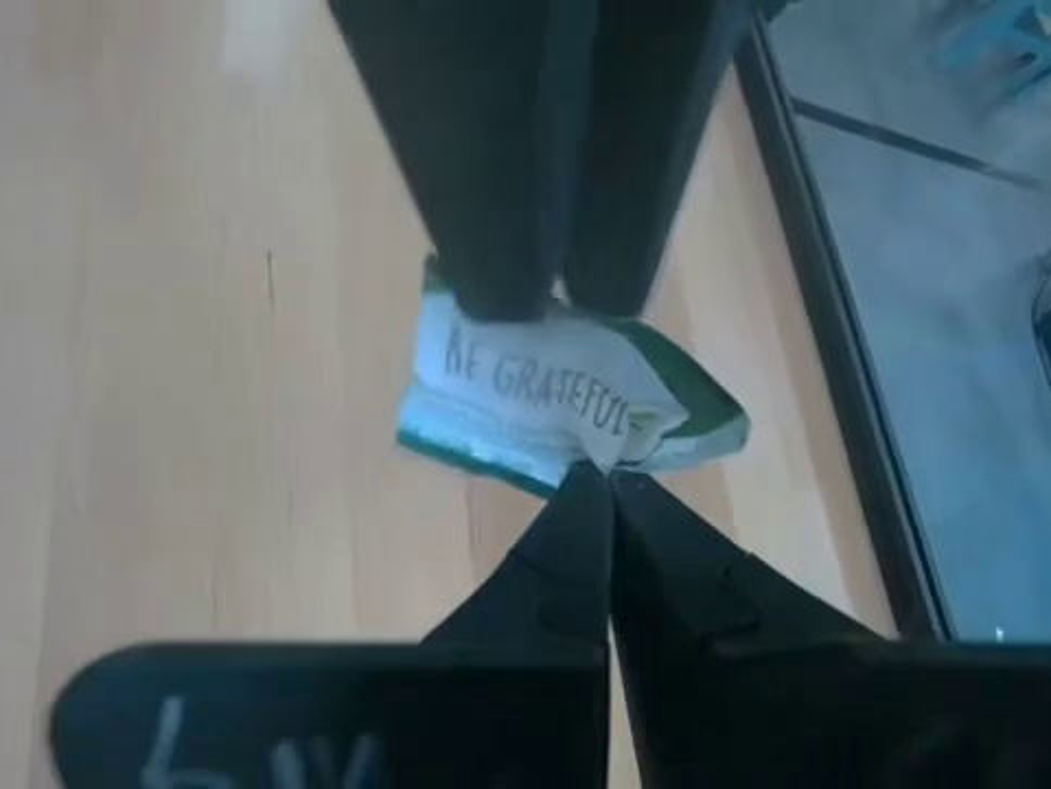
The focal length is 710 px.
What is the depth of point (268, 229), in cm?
28.4
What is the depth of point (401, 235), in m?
0.313
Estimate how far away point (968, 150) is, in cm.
296.9
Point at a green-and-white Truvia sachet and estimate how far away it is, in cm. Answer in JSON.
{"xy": [570, 386], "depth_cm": 10.6}
